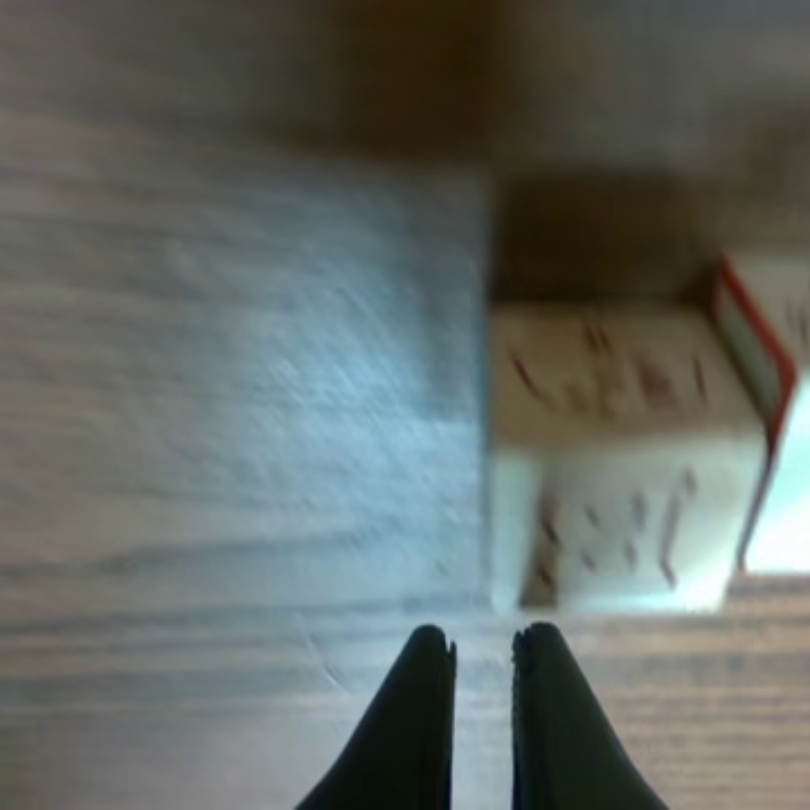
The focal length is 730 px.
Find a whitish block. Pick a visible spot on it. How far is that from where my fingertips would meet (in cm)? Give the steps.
Where the fingertips would meet: pixel (466, 665), depth ≈ 9.5 cm
Whitish block: pixel (628, 453), depth ≈ 7.4 cm
Ahead = object depth - fingertip depth = 7.4 - 9.5 = -2.1 cm
Right of the fingertips ≈ 1.7 cm
Down from the fingertips ≈ -2.9 cm
Distance = √(ahead² + right² + down²) = √((-2.1)² + 1.7² + (-2.9)²) = 4.0 cm
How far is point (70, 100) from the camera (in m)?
0.09
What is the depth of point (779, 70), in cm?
8.3
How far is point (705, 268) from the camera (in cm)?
9.8
